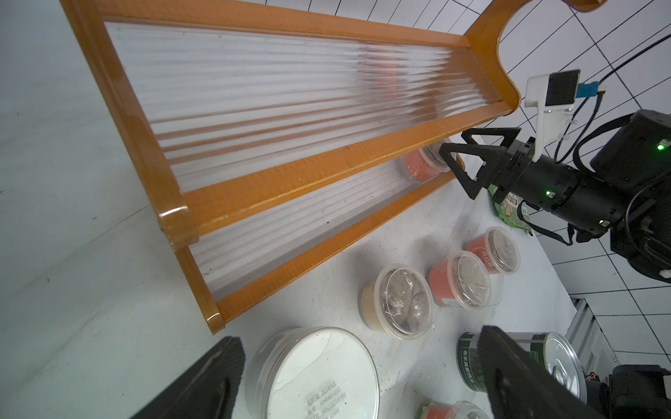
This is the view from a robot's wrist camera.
- camera depth of the spot at pixel [287, 247]: 0.28 metres
- the spot at pixel [336, 291] camera depth: 0.29 metres
- the spot at pixel [185, 394] depth: 0.06 metres
- the spot at pixel [120, 322] depth from viewpoint: 0.20 metres
- the spot at pixel [366, 263] distance from lens: 0.33 metres
